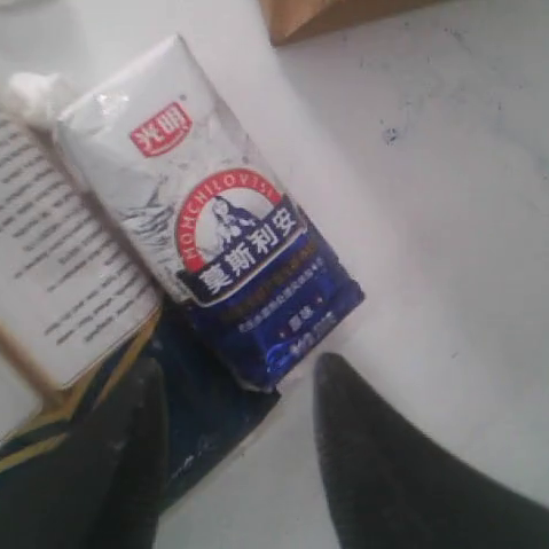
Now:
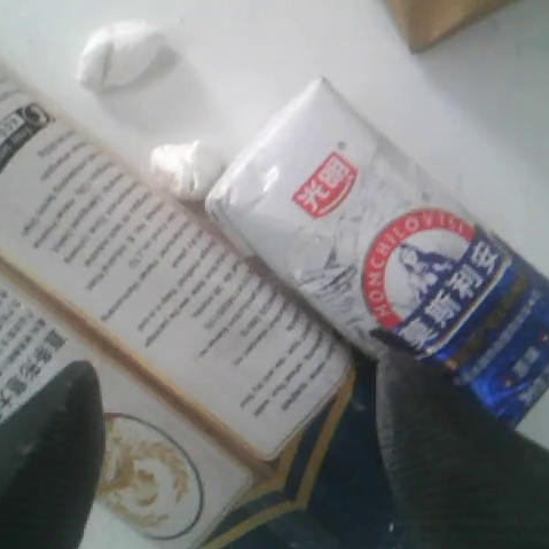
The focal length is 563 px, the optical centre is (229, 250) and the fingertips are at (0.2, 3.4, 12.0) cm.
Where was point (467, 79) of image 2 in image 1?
[314, 80]
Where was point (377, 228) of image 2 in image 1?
[199, 178]
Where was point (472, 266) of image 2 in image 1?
[272, 227]
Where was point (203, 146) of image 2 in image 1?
[64, 79]
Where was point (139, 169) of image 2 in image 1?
out of view
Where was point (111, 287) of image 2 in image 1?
out of view
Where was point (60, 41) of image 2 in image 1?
out of view
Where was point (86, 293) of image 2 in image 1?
out of view
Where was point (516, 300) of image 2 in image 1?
[302, 263]
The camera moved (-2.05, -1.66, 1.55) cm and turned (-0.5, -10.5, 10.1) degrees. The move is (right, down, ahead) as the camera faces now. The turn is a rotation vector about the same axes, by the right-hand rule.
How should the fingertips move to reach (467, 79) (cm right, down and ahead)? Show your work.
Same point in image 1: (314, 80)
Lens distortion: small
With the camera's turn undone = (314, 80) rotated by (0.5, 10.5, -10.1) degrees = (390, 45)
Shift in x = 390 - 467 = -77 px
Pixels from centre = 390 - 229 = 161 px
Depth = (focal length * move right - pixels from centre * move ahead) / shift = (563 * (-2.05) - 161 * 1.55) / (-77) = (-1154.15 - 249.55) / (-77) = -1403.7 / (-77) = 18.2 cm
Right of the camera = (x - centre x) * depth / focal length = (467 - 229) * 18.2 / 563 = 7.7 cm
Down from the camera = (y - centre y) * depth / focal length = (79 - 250) * 18.2 / 563 = -5.5 cm
From the fingertips = (right, down, depth) - fingertips = (7.7, -5.5, 18.2) - (0.2, 3.4, 12.0) = (7.5, -8.9, 6.2) cm
Between the fingers? no
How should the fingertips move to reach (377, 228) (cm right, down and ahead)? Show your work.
Same point in image 1: (199, 178)
Lens distortion: small
With the camera's turn undone = (199, 178) rotated by (0.5, 10.5, -10.1) degrees = (289, 170)
Shift in x = 289 - 377 = -88 px
Pixels from centre = 289 - 229 = 60 px
Depth = (focal length * move right - pixels from centre * move ahead) / shift = (563 * (-2.05) - 60 * 1.55) / (-88) = (-1154.15 - 93) / (-88) = -1247.15 / (-88) = 14.2 cm
Right of the camera = (x - centre x) * depth / focal length = (377 - 229) * 14.2 / 563 = 3.7 cm
Down from the camera = (y - centre y) * depth / focal length = (228 - 250) * 14.2 / 563 = -0.6 cm
From the fingertips = (right, down, depth) - fingertips = (3.7, -0.6, 14.2) - (0.2, 3.4, 12.0) = (3.5, -4.0, 2.2) cm
Between the fingers? no
